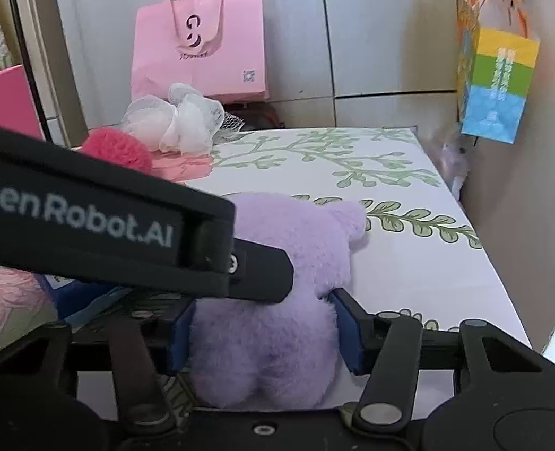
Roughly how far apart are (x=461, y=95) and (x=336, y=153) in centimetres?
48.5

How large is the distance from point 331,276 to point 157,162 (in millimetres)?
236

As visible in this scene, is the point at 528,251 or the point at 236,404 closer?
the point at 236,404

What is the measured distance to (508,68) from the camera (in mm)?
504

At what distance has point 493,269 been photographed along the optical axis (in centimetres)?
17.6

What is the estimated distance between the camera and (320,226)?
140 mm

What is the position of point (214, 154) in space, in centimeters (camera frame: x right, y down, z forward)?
(-5.3, -6.0, 32.8)

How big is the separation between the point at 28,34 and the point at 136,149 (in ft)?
3.70

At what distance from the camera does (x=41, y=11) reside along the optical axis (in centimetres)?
95.4

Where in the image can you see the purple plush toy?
(267, 344)

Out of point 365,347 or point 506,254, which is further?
point 506,254

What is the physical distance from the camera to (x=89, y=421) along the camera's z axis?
0.05 metres

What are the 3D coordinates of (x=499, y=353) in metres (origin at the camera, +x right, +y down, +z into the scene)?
(0.052, 0.030, 0.078)

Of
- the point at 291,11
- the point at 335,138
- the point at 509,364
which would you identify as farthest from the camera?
the point at 291,11

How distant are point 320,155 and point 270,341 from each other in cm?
21.2

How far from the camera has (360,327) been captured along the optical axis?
0.355ft

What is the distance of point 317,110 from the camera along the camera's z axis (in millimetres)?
993

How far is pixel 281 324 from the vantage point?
0.12 m
